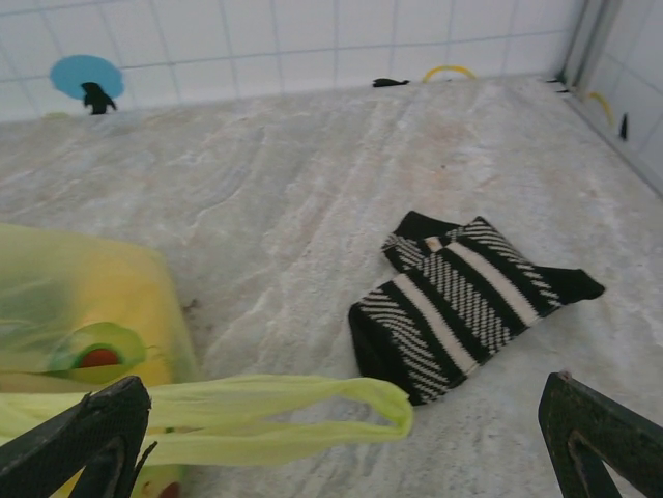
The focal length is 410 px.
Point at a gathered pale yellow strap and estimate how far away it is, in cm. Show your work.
Pixel: (218, 417)
Opposite edges: (278, 376), (278, 463)
Span in pixels = 463 - 376 = 87 px
Physical span ≈ 3.0 cm
Distance = focal length * physical span / span in pixels = 410 * 3.0 / 87 = 14.1 cm
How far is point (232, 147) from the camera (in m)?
0.432
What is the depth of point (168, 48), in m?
0.498
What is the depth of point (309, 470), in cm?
21.1
